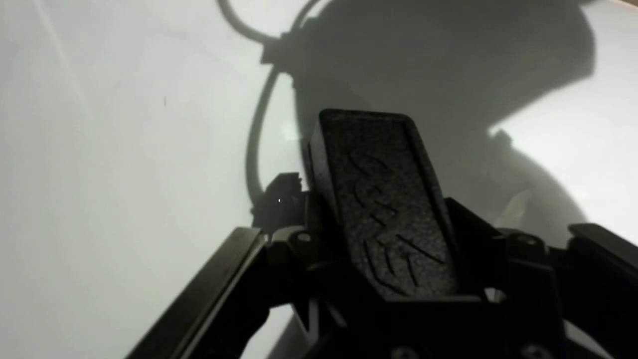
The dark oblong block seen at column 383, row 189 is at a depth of 14.4 centimeters.
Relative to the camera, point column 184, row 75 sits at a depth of 21.6 centimeters.
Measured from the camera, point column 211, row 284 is 9.6 centimeters away.
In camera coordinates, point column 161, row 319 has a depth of 8.4 centimeters.
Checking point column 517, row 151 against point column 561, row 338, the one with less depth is point column 561, row 338.
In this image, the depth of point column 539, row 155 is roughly 23.5 centimeters.
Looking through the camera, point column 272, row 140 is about 20.5 centimeters away.
